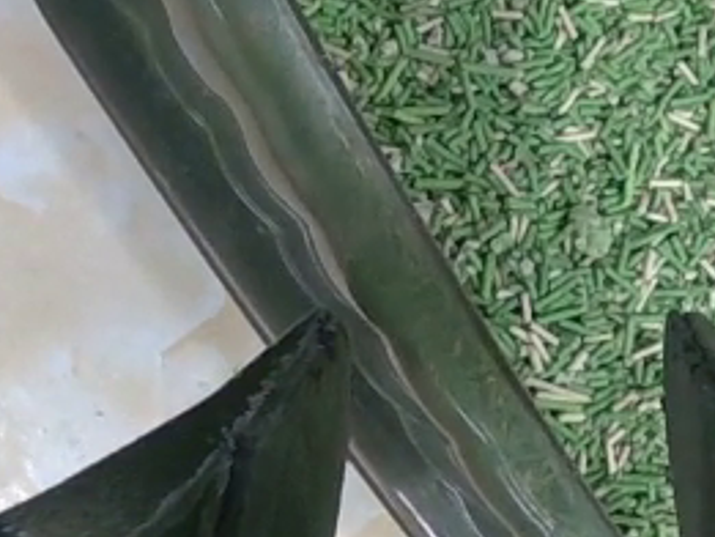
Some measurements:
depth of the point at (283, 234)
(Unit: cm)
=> 16.0 cm
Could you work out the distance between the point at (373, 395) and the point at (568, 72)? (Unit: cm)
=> 7.5 cm
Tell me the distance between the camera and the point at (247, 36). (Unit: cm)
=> 13.0 cm
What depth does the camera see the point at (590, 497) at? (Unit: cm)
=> 15.7 cm
